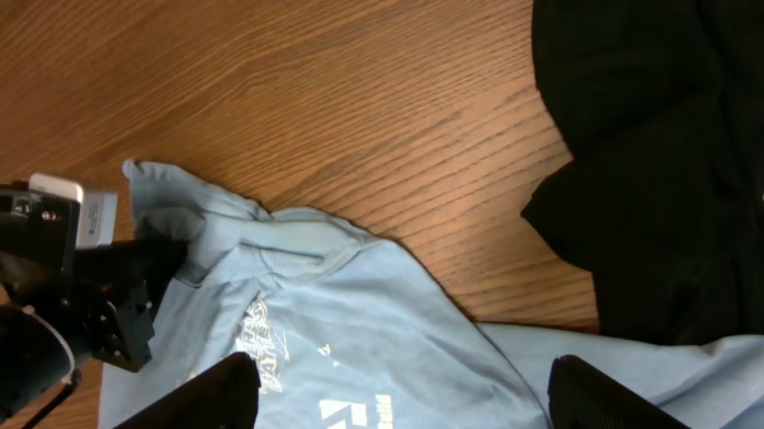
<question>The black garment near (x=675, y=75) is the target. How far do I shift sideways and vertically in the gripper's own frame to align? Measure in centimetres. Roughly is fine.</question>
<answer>16 cm right, 5 cm up.</answer>
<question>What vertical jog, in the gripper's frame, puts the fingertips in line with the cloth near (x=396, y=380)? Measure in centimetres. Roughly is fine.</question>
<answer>18 cm down.</answer>
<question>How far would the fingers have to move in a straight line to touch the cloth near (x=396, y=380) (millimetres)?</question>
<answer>254 mm.</answer>
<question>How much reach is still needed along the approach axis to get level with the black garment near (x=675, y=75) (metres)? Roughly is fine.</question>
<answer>0.18 m.</answer>
